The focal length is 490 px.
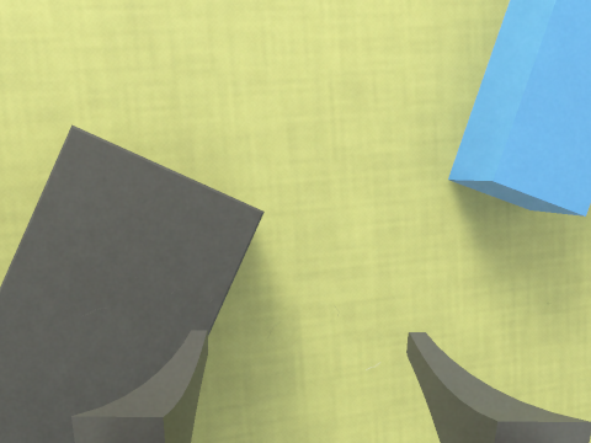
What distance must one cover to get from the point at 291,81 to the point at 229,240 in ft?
0.264

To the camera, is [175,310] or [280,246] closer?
[175,310]

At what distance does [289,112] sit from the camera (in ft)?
0.674

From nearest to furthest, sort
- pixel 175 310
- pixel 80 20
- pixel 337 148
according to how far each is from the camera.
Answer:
1. pixel 175 310
2. pixel 80 20
3. pixel 337 148

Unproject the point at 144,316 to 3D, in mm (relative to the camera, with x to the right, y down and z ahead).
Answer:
(-48, 30, 155)

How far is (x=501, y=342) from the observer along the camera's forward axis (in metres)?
0.242

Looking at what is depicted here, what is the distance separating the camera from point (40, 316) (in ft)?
0.482

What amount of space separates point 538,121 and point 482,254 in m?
0.065

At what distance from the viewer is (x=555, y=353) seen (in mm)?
250

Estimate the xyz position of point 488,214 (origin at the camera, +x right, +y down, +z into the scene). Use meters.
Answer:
(0.088, -0.003, 0.233)

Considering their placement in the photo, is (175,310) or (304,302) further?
(304,302)

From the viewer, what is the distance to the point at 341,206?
21.5 centimetres

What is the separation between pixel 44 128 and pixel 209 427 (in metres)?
0.140

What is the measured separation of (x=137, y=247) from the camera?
15.2 centimetres

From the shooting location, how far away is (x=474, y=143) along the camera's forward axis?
0.215m

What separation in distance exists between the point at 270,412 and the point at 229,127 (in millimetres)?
124

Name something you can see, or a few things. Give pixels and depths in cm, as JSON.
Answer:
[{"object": "block", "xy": [552, 102], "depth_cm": 19.9}, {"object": "box", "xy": [96, 293], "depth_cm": 15.0}]

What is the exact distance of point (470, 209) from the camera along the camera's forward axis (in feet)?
0.756
